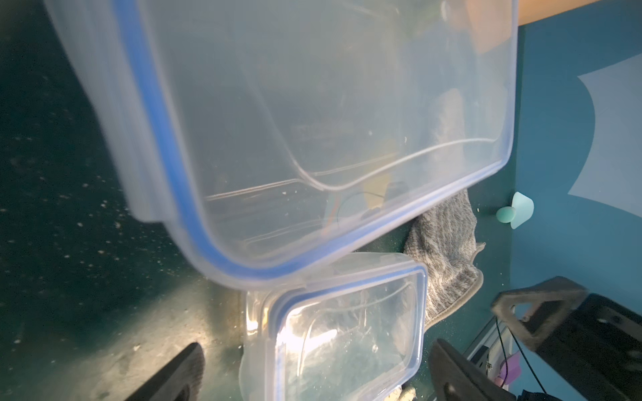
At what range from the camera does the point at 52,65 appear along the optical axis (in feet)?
0.29

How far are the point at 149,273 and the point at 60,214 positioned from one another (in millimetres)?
41

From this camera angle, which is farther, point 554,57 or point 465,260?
point 554,57

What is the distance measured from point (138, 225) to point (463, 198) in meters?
0.35

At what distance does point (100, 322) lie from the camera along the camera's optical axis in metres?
0.10

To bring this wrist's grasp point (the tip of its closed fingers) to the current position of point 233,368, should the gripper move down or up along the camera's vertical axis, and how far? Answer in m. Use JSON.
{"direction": "down", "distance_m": 0.042}

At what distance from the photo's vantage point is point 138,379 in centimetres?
11.4

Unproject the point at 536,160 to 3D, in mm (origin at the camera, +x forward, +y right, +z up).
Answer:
(481, 471, 110)

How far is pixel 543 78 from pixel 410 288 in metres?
0.57

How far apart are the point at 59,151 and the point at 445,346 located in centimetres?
17.1

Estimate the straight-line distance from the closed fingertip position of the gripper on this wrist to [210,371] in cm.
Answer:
8.5

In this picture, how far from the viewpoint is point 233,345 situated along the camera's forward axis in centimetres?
14.3

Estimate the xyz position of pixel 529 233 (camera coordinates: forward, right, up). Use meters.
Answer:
(0.513, 0.486, -0.041)

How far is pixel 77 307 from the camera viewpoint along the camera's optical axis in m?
0.10

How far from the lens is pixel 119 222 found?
4.12 inches

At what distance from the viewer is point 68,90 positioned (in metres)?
0.09

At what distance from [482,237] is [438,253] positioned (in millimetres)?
221

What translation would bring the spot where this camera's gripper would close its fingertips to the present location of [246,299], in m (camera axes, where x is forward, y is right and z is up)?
(0.050, -0.046, -0.001)

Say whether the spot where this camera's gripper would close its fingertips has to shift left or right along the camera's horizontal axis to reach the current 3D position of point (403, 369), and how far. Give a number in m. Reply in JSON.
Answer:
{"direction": "right", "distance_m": 0.068}

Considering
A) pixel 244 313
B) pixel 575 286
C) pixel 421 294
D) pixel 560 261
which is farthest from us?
pixel 560 261

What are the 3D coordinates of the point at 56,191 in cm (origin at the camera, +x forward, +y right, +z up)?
(9.2, -10.8, 0.9)

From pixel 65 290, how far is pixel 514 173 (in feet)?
2.21

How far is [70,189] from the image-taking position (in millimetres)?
94

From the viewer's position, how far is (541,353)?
20.0cm

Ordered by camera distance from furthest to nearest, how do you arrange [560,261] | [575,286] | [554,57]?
[560,261]
[554,57]
[575,286]

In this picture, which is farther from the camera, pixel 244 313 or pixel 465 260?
pixel 465 260

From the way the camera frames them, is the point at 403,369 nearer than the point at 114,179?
No
